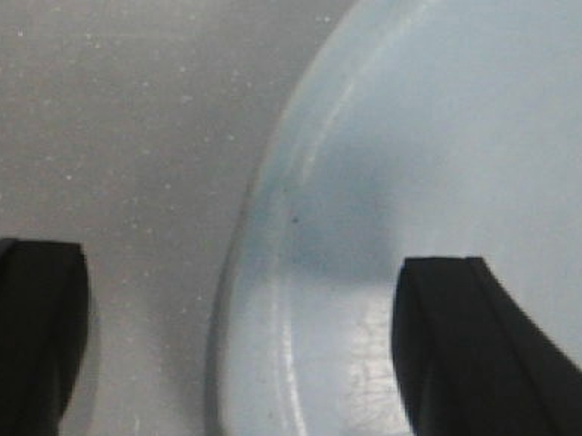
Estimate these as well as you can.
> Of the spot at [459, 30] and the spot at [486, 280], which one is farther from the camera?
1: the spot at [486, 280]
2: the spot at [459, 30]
2
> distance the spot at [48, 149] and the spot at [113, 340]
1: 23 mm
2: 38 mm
2
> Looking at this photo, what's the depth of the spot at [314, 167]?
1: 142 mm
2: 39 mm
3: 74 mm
1
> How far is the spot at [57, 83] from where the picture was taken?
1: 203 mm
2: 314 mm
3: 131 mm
3
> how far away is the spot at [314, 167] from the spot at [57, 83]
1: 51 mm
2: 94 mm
1
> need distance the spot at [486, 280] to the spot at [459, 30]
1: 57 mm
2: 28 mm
1
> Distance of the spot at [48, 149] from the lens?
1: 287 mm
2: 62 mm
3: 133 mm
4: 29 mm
3
